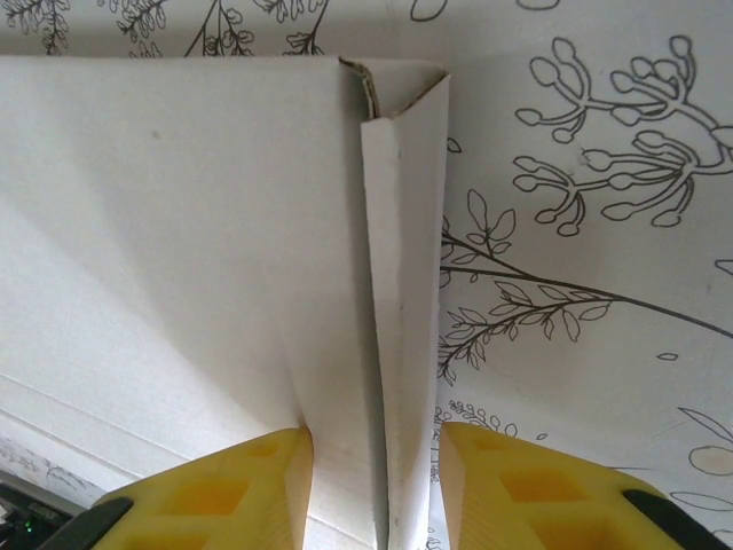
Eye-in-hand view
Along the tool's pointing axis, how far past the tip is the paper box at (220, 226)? Roughly 0.5 inches
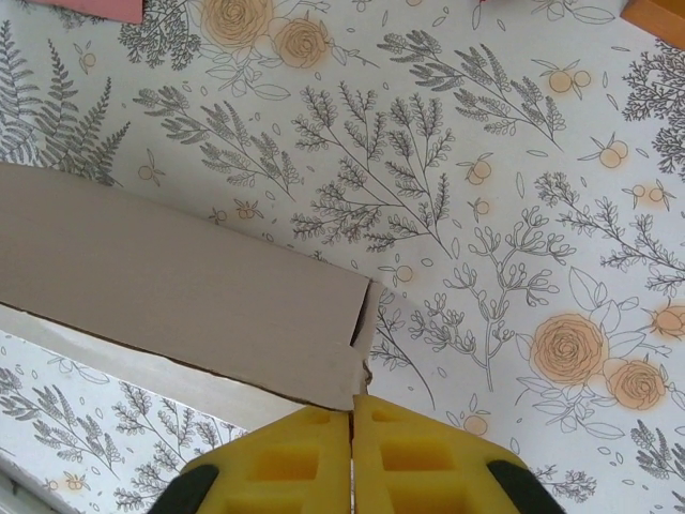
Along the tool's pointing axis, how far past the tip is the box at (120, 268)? Roughly 1.6 inches
